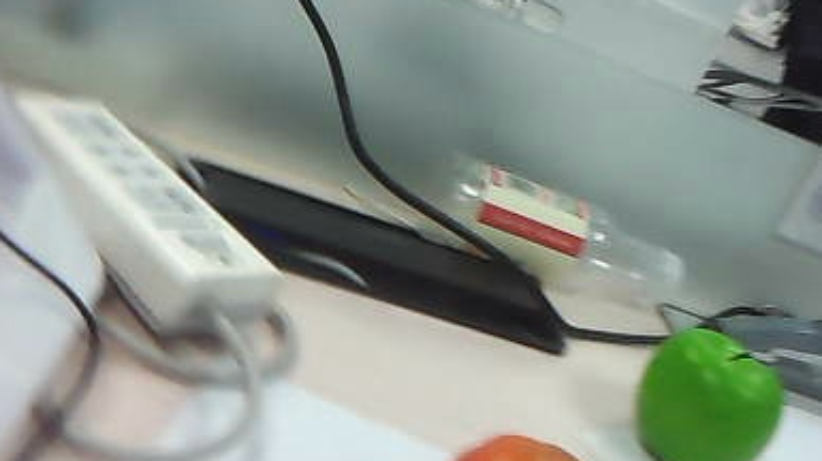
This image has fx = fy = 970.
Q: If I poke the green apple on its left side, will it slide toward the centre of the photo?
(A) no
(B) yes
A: (A) no
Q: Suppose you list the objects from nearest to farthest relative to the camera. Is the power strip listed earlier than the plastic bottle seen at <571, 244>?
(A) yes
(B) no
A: (A) yes
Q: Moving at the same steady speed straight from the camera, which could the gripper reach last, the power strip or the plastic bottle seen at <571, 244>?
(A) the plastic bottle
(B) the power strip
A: (A) the plastic bottle
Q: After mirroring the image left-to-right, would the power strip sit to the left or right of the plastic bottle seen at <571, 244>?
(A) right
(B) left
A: (A) right
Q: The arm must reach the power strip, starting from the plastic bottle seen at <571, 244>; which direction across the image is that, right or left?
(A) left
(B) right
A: (A) left
